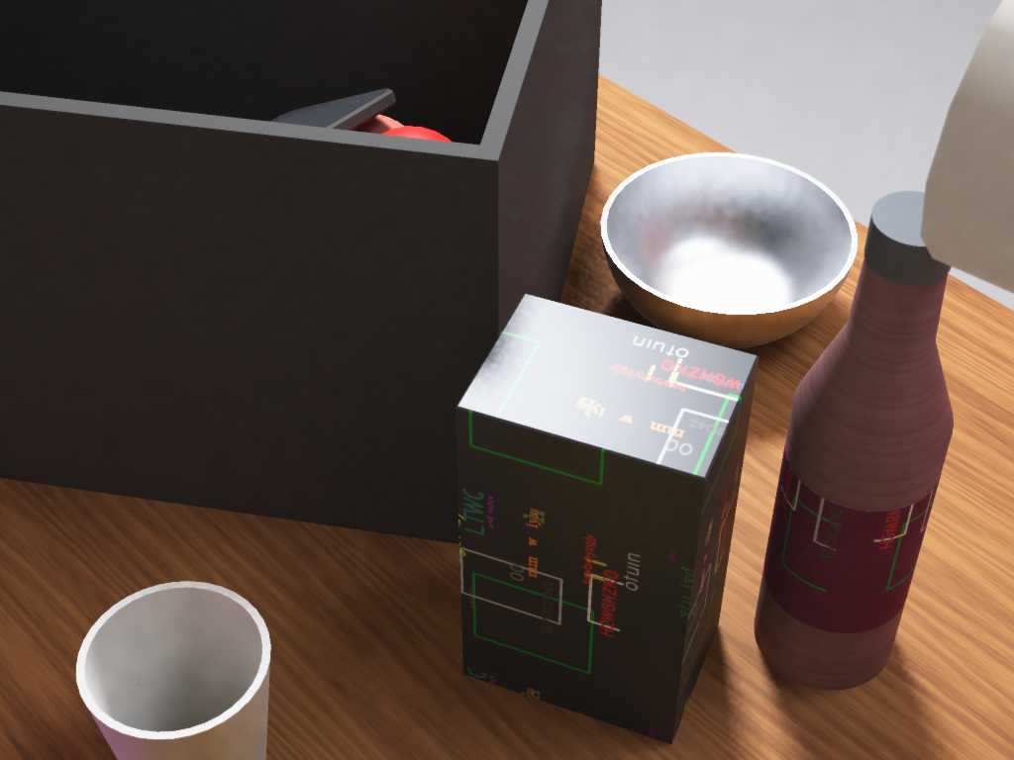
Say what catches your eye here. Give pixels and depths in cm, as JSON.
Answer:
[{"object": "bottle", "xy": [860, 468], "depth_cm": 59.3}]

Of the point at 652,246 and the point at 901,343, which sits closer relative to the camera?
the point at 901,343

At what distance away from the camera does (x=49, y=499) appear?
0.77m

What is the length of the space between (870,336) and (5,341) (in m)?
0.37

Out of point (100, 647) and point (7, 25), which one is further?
point (7, 25)

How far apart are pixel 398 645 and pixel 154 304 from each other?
180mm

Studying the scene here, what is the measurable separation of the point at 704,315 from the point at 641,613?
21.0 cm

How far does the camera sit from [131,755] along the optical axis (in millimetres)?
589

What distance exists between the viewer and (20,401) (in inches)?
28.83

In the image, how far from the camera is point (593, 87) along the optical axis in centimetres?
89.4

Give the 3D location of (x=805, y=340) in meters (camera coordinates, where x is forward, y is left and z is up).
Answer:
(0.843, -0.155, 0.020)

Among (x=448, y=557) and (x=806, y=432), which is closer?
(x=806, y=432)

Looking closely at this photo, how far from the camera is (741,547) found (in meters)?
0.74

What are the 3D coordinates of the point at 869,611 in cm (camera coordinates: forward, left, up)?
(65.1, -14.5, -9.3)

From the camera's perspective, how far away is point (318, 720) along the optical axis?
0.68 m

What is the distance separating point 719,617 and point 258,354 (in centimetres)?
22.9

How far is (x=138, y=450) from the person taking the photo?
29.18 inches

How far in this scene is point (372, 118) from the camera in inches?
31.57
